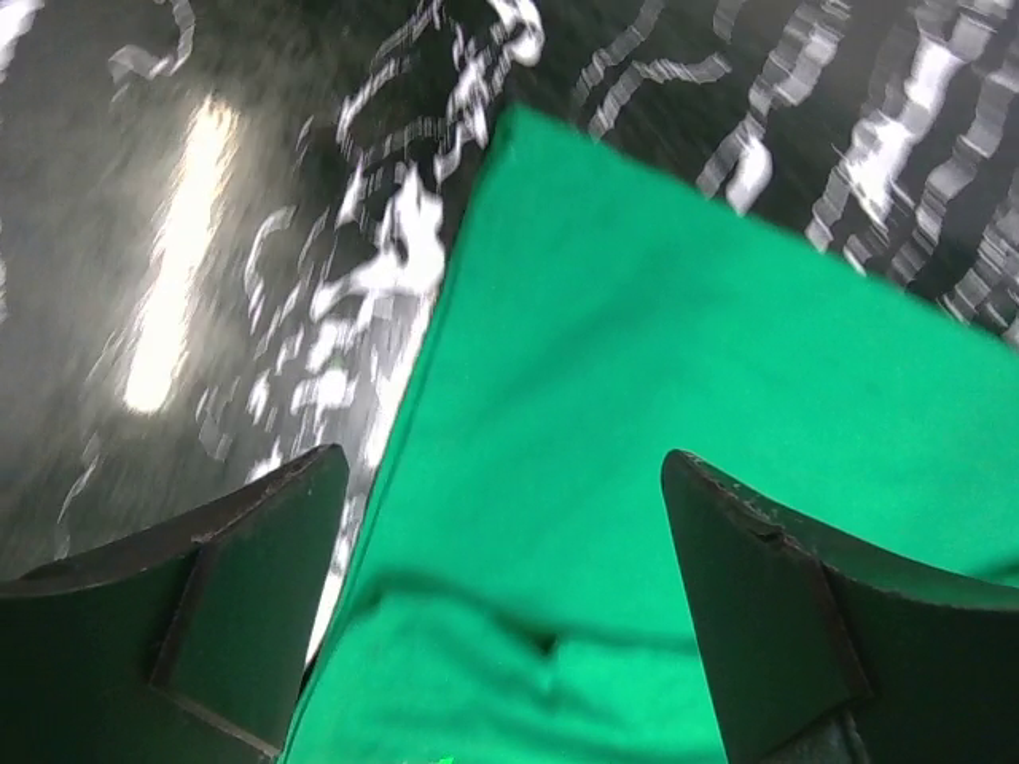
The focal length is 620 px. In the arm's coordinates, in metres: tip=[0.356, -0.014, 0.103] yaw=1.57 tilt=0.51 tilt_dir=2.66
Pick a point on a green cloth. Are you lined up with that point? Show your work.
Green cloth: pixel (621, 322)
Going straight down, the gripper lands at: (444, 338)
Gap right in the picture ≈ 0.071 m
Gap up in the picture ≈ 0.001 m
Picture right, in the arm's axes = (cos(yaw), sin(yaw)) = (cos(1.57), sin(1.57)) = (0.001, 1.000)
Picture up, in the arm's axes = (-sin(yaw), cos(yaw)) = (-1.000, 0.001)
Move = gap right · picture right + gap up · picture up = 0.071 · (0.001, 1.000) + 0.001 · (-1.000, 0.001) = (-0.001, 0.071) m
Target = tip + move = (0.356, -0.014) + (-0.001, 0.071) = (0.355, 0.057) m
Distance to move = √((-0.001)² + 0.071²) = 0.071 m
Lined up (within 0.02 m)? 0.071 ≥ 0.02, so no
